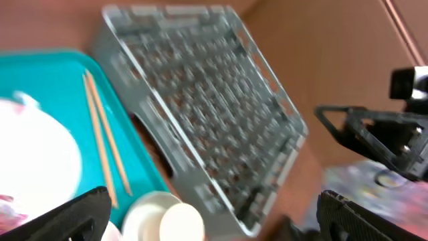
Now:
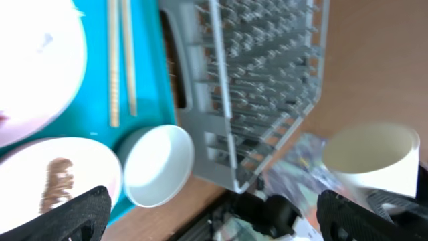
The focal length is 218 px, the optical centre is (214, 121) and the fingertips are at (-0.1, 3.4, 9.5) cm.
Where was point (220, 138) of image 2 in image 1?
[209, 189]
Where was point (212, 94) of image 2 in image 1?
[187, 153]
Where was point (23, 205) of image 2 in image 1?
out of view
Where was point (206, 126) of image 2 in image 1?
[193, 183]
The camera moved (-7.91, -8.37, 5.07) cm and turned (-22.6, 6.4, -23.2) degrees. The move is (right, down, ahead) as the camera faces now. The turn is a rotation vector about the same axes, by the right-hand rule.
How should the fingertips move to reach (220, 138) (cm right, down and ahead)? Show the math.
Match in image 1: (209, 189)
Lens distortion: small
Corrected for the turn = (209, 189) rotated by (22.6, -6.4, 23.2) degrees = (177, 91)
Disparity in y = 91 - 138 = -47 px
Pixels from centre = 91 - 121 = -30 px
Depth = (focal length * move down - pixels from centre * move ahead) / disparity = (218 * (-8.37) - (-30) * 5.07) / (-47) = (-1824.66 - (-152.1)) / (-47) = -1672.56 / (-47) = 35.6 cm
Right of the camera ≈ 0.9 cm
Down from the camera ≈ 2.9 cm
From the fingertips = (right, down, depth) - fingertips = (0.9, 2.9, 35.6) - (-0.1, 3.4, 9.5) = (1.0, -0.5, 26.1) cm
Between the fingers? no
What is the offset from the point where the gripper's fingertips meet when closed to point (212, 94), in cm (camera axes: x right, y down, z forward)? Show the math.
Match in image 1: (187, 153)
Lens distortion: small
Corrected for the turn = (187, 153) rotated by (22.6, -6.4, 23.2) degrees = (168, 48)
Disparity in y = 48 - 94 = -46 px
Pixels from centre = 48 - 121 = -73 px
Depth = (focal length * move down - pixels from centre * move ahead) / disparity = (218 * (-8.37) - (-73) * 5.07) / (-46) = (-1824.66 - (-370.11)) / (-46) = -1454.55 / (-46) = 31.6 cm
Right of the camera = (x - centre x) * depth / focal length = (212 - 214) * 31.6 / 218 = -0.3 cm
Down from the camera = (y - centre y) * depth / focal length = (94 - 121) * 31.6 / 218 = -3.9 cm
From the fingertips = (right, down, depth) - fingertips = (-0.3, -3.9, 31.6) - (-0.1, 3.4, 9.5) = (-0.2, -7.3, 22.1) cm
Between the fingers? no
